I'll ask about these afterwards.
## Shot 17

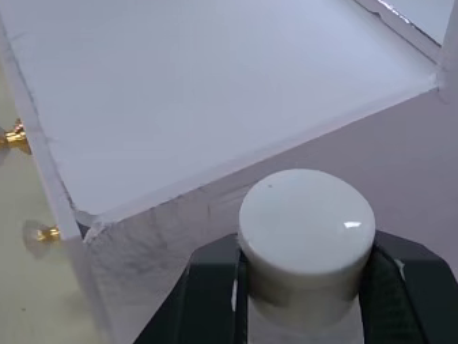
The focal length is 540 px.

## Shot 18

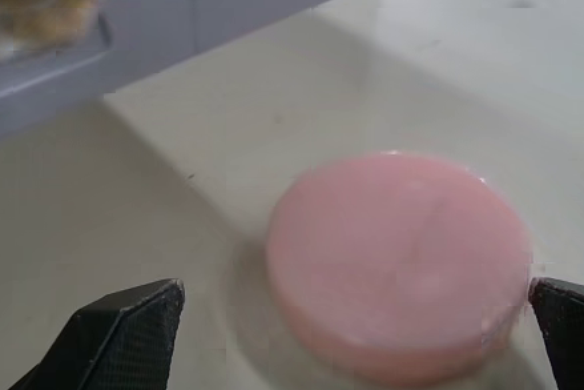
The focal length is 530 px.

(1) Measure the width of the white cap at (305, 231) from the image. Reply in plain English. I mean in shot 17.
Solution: The white cap at (305, 231) measures 2.3 cm across.
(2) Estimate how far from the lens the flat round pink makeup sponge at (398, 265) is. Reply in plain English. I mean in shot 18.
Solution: The distance between the lens and the flat round pink makeup sponge at (398, 265) is 9.9 cm.
